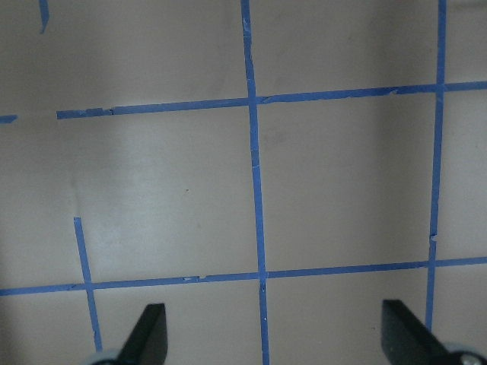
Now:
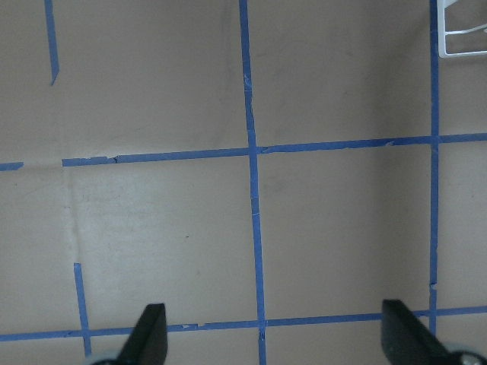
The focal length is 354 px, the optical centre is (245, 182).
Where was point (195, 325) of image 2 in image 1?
[197, 277]
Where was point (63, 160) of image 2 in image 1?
[58, 113]
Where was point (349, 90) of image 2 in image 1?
[353, 35]
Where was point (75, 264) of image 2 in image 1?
[75, 218]
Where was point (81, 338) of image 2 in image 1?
[84, 291]
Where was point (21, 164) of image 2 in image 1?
[15, 117]
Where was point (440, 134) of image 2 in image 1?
[445, 82]
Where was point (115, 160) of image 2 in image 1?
[111, 111]
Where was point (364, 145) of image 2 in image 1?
[367, 94]
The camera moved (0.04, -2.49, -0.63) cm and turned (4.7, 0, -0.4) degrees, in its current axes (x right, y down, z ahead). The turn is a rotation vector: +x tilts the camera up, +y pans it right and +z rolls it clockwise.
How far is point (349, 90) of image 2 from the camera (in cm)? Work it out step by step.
Same point in image 1: (353, 35)
Lens distortion: small
Corrected for the turn = (353, 35) rotated by (-4.7, 0, 0.4) degrees = (351, 69)
Shift in y = 69 - 90 = -21 px
Pixels from centre = 69 - 182 = -113 px
Depth = (focal length * move down - pixels from centre * move ahead) / shift = (354 * (-2.49) - (-113) * (-0.63)) / (-21) = (-881.46 - 71.19) / (-21) = -952.65 / (-21) = 45.4 cm
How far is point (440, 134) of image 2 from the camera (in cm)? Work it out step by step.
Same point in image 1: (445, 82)
Lens distortion: small
Corrected for the turn = (445, 82) rotated by (-4.7, 0, 0.4) degrees = (442, 114)
Shift in y = 114 - 134 = -20 px
Pixels from centre = 114 - 182 = -68 px
Depth = (focal length * move down - pixels from centre * move ahead) / shift = (354 * (-2.49) - (-68) * (-0.63)) / (-20) = (-881.46 - 42.84) / (-20) = -924.3 / (-20) = 46.2 cm
